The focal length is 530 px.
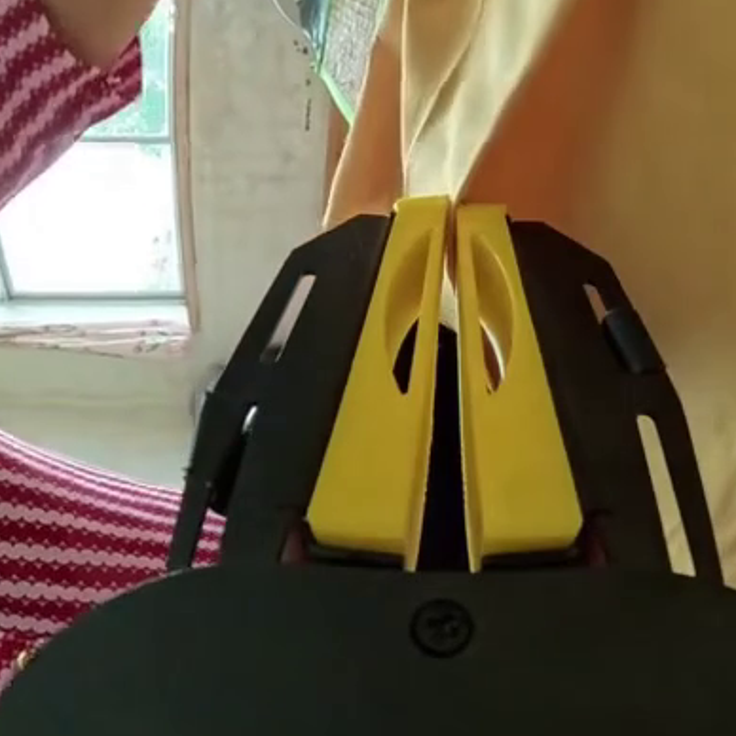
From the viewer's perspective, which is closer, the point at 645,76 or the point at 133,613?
the point at 133,613

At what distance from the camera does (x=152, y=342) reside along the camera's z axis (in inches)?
150.27

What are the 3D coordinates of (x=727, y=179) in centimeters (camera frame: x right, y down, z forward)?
(10.3, -4.9, 12.4)

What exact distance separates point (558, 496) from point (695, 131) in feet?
0.43

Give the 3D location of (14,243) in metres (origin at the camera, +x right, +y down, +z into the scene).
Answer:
(-2.710, -0.760, 3.558)

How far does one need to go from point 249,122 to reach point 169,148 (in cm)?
63.5

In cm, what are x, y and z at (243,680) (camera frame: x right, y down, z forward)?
(-1.3, 3.2, 5.1)

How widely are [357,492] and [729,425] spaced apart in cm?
12.4

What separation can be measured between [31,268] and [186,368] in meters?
1.45

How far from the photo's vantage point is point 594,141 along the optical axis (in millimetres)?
173

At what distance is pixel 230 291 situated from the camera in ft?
12.38

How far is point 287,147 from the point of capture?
10.240 feet

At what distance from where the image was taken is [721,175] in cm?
12.5

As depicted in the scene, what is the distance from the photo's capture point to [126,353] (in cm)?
384.9

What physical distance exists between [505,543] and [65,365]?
4.56 m

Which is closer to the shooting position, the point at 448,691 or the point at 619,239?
the point at 448,691

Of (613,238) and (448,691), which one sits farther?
(613,238)

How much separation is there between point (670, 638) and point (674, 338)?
130mm

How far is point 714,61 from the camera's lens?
0.12 m

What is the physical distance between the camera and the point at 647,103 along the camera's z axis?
0.14 m

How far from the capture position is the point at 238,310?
12.611 ft
